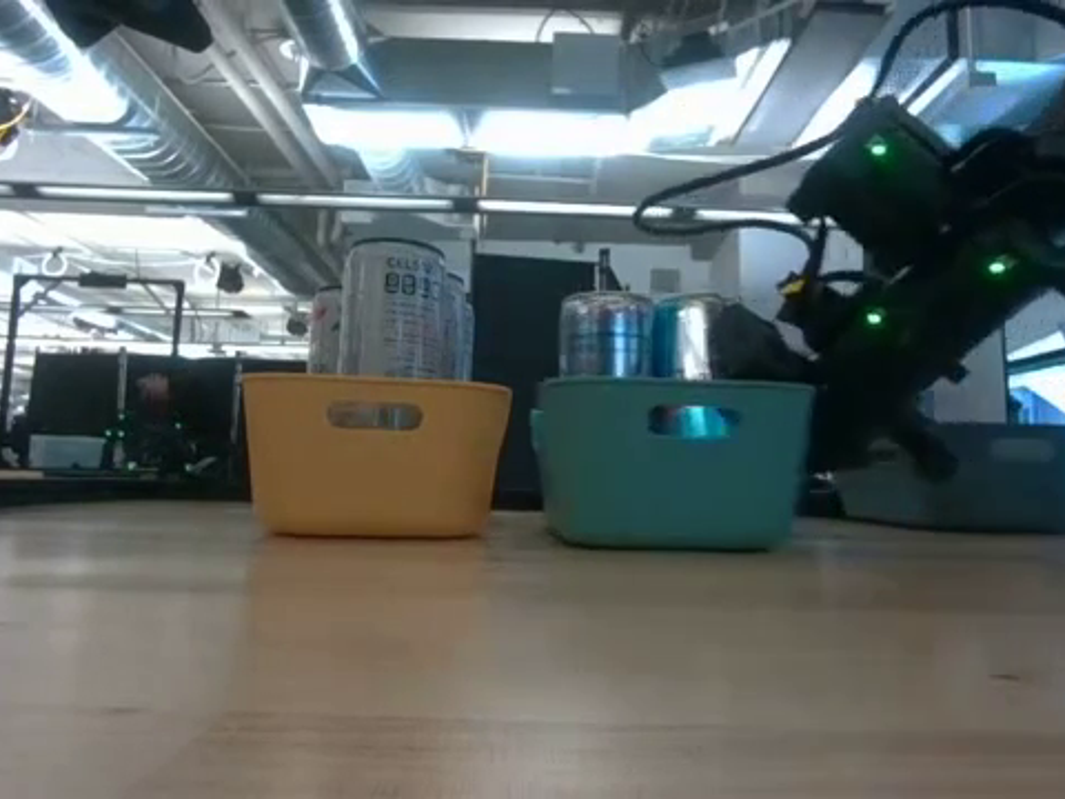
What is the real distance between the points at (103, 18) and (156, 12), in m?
0.115
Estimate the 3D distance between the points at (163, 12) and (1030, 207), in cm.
43.8
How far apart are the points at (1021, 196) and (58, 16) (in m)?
0.513
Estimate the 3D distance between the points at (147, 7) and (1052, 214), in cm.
44.9
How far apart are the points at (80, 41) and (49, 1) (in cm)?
2.8
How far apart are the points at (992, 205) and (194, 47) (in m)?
0.426
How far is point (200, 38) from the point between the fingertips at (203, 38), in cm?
0.5
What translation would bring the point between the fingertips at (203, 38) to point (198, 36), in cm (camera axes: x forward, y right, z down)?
-0.5, 0.0, 0.2
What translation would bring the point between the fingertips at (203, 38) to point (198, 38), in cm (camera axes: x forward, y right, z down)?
-0.5, 0.0, 0.3
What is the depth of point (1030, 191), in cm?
37.4
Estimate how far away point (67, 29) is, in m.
0.389
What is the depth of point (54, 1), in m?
0.372
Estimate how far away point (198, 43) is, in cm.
34.0
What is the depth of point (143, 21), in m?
0.338
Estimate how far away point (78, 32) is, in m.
0.392
